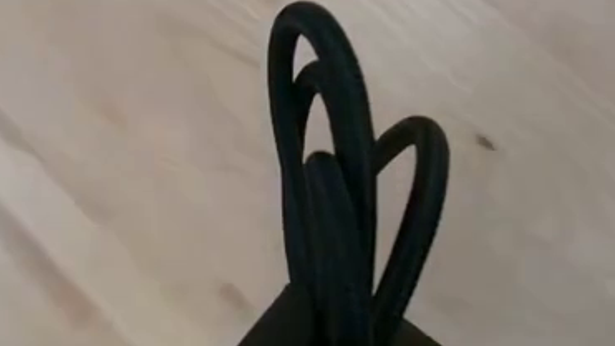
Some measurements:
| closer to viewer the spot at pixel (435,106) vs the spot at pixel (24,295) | spot at pixel (435,106) |
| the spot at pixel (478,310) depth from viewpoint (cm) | 20.1 |
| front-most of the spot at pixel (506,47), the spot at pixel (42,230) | spot at pixel (506,47) |
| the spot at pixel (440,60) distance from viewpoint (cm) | 19.1 |
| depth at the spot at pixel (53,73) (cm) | 26.2 |
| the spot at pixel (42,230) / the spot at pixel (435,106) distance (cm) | 22.2 |
